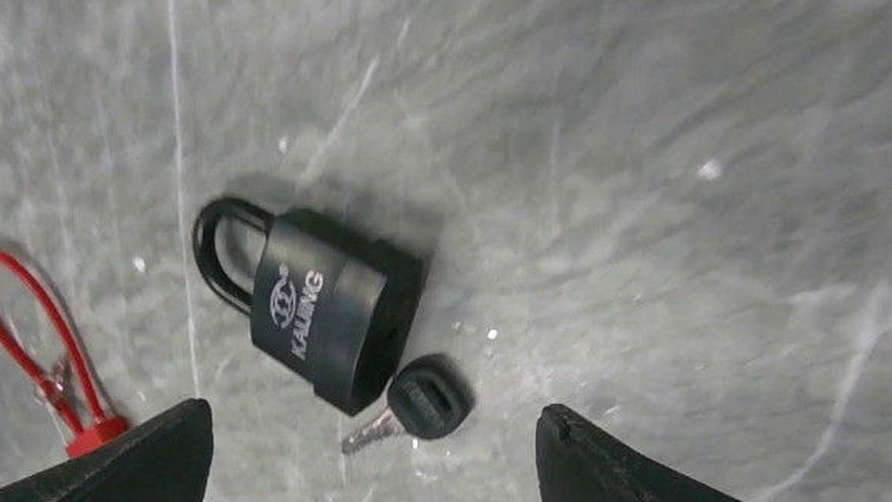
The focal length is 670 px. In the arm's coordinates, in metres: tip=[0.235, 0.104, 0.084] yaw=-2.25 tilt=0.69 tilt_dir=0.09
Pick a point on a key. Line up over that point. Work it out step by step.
Key: pixel (430, 402)
Where the gripper would land: (504, 309)
Gap right in the image ≈ -0.022 m
Gap up in the image ≈ -0.035 m
Image right, in the arm's axes = (cos(yaw), sin(yaw)) = (cos(-2.25), sin(-2.25)) = (-0.628, -0.778)
Image up, in the arm's axes = (-sin(yaw), cos(yaw)) = (0.778, -0.628)
Move = gap right × image right + gap up × image up = -0.022 × (-0.628, -0.778) + (-0.035) × (0.778, -0.628) = (-0.013, 0.039) m
New position = tip + move = (0.235, 0.104) + (-0.013, 0.039) = (0.222, 0.143) m
Distance to move = √((-0.013)² + 0.039²) = 0.041 m
Lined up already (within 0.02 m)? 0.041 ≥ 0.02, so no
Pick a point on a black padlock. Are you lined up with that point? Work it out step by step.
Black padlock: pixel (332, 301)
Where the gripper would land: (504, 309)
Gap right in the image ≈ -0.045 m
Gap up in the image ≈ 0.003 m
Image right, in the arm's axes = (cos(yaw), sin(yaw)) = (cos(-2.25), sin(-2.25)) = (-0.628, -0.778)
Image up, in the arm's axes = (-sin(yaw), cos(yaw)) = (0.778, -0.628)
Move = gap right × image right + gap up × image up = -0.045 × (-0.628, -0.778) + 0.003 × (0.778, -0.628) = (0.031, 0.033) m
New position = tip + move = (0.235, 0.104) + (0.031, 0.033) = (0.266, 0.137) m
Distance to move = √(0.031² + 0.033²) = 0.045 m
Lined up (within 0.02 m)? 0.045 ≥ 0.02, so no
